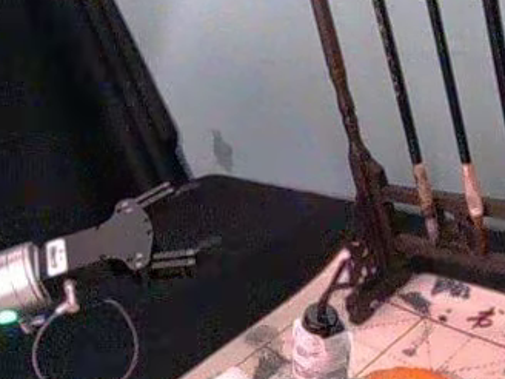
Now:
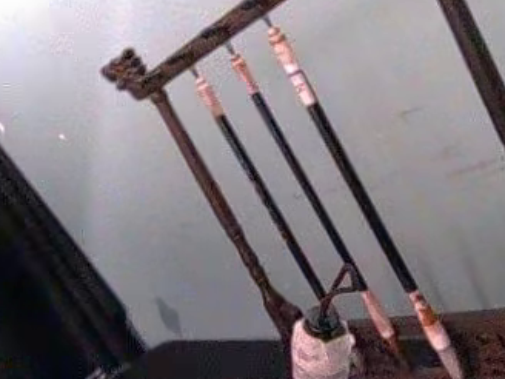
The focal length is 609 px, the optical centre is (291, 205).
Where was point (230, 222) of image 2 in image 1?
[336, 63]
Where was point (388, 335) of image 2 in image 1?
[476, 213]
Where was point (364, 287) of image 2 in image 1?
[467, 160]
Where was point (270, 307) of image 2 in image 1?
[354, 159]
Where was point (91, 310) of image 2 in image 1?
[147, 128]
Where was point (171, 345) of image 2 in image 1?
[219, 179]
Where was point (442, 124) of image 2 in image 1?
out of view
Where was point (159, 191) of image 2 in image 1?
[246, 20]
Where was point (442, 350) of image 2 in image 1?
out of view
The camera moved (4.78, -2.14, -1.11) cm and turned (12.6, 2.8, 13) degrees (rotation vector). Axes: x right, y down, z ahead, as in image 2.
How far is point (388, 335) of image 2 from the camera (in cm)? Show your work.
Match in image 1: (476, 213)
Lens distortion: small
Without the rotation = (476, 213) rotated by (-12.6, -2.8, -13) degrees = (460, 308)
Shift in x = 460 - 388 = 72 px
Pixels from centre = 460 - 291 = 169 px
Depth = (focal length × move right - pixels from centre × move ahead) / shift = (609 × 4.78 - 169 × (-1.11)) / 72 = (2911.02 - (-187.59)) / 72 = 3098.61 / 72 = 43.0 cm
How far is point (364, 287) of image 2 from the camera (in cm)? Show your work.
Match in image 1: (467, 160)
Lens distortion: small
Without the rotation = (467, 160) rotated by (-12.6, -2.8, -13) degrees = (436, 258)
Shift in x = 436 - 364 = 72 px
Pixels from centre = 436 - 291 = 145 px
Depth = (focal length × move right - pixels from centre × move ahead) / shift = (609 × 4.78 - 145 × (-1.11)) / 72 = (2911.02 - (-160.95)) / 72 = 3071.97 / 72 = 42.7 cm
